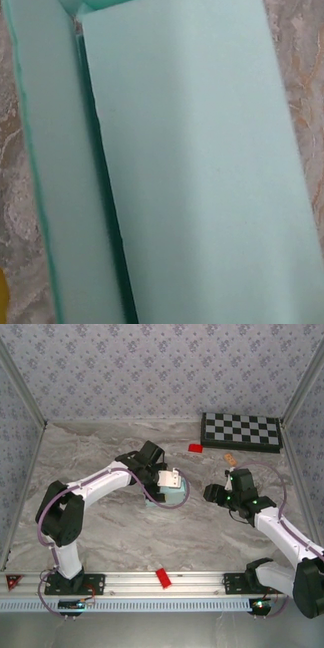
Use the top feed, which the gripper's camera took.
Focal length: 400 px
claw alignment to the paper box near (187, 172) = right 2 millimeters, then up 31 millimeters
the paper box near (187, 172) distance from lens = 81 millimeters
